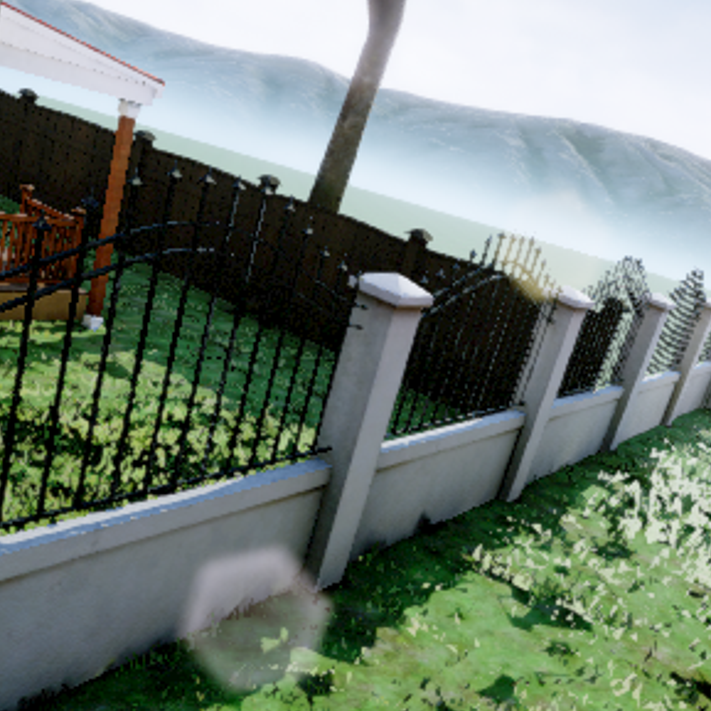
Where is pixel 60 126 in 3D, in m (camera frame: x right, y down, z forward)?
(-5.68, -4.41, 16.35)

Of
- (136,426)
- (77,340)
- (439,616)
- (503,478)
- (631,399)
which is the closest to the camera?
(439,616)

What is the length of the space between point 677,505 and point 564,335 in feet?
9.83

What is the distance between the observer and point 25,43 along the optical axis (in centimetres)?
858

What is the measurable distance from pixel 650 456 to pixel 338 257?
5.73m

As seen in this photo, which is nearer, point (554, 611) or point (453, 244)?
point (554, 611)

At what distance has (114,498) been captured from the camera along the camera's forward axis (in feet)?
13.6

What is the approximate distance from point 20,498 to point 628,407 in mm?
8246

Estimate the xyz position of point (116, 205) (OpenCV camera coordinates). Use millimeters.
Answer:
(-2887, -1812, 10164)

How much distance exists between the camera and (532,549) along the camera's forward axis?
7436 mm

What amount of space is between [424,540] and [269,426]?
2.38 m

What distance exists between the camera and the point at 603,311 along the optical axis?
32.5ft

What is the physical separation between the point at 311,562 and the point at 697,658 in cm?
336

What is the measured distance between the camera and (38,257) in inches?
132

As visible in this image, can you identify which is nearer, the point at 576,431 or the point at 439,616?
the point at 439,616

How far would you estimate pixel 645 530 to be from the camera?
28.5ft

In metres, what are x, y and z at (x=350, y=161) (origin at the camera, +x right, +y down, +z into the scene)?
(-0.02, -3.11, 13.07)

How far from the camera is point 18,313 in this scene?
397 inches

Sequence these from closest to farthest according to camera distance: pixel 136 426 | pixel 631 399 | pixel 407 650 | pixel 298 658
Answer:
pixel 298 658 < pixel 407 650 < pixel 136 426 < pixel 631 399

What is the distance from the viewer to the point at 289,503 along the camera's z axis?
17.5 feet

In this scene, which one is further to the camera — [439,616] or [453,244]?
[453,244]

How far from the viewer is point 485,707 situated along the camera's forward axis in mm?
4967

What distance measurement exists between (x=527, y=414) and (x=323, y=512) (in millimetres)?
3320
